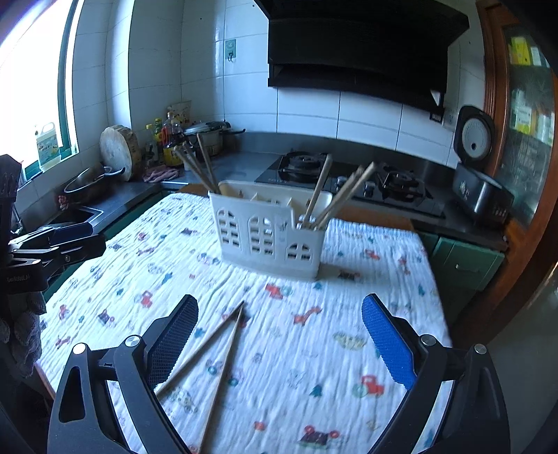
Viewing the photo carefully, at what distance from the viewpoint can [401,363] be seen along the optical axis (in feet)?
0.21

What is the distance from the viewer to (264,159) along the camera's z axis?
1.02m

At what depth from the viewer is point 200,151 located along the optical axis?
1.01 m

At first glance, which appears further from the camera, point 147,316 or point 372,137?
point 372,137

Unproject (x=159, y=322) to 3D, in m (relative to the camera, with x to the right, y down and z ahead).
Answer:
(-0.052, 0.037, 0.079)

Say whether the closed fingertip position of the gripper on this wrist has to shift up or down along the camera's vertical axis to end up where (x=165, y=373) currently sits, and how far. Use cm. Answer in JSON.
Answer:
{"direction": "down", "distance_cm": 2.0}

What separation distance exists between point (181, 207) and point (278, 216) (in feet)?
1.35

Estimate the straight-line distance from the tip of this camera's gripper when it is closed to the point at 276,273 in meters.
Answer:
0.25

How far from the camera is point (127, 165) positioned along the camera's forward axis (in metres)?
0.76

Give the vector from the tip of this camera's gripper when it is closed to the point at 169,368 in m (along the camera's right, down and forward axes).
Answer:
(-0.047, 0.019, -0.059)

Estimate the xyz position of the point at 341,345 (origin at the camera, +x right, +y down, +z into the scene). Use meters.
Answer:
(0.088, 0.149, 0.264)

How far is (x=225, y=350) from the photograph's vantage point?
0.26 metres

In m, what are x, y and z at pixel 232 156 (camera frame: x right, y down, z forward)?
(-0.242, -0.431, 1.069)

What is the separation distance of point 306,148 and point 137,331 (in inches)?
42.42

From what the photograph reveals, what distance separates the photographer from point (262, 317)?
30.3 cm

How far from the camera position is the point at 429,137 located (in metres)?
0.82

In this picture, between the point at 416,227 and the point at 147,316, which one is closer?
the point at 147,316

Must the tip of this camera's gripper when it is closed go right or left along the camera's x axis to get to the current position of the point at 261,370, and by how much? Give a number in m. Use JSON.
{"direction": "left", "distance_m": 0.023}

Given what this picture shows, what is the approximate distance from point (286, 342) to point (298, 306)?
2.61 inches

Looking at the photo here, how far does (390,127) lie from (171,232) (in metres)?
1.07

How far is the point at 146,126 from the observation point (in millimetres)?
828

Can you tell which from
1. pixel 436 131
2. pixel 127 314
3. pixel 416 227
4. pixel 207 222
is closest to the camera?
pixel 127 314

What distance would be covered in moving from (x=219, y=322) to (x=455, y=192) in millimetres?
1014

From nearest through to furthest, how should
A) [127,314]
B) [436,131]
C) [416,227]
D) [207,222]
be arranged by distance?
[127,314] → [207,222] → [416,227] → [436,131]

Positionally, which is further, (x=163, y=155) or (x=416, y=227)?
(x=163, y=155)

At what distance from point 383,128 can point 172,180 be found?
3.400ft

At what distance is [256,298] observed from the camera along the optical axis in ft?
1.09
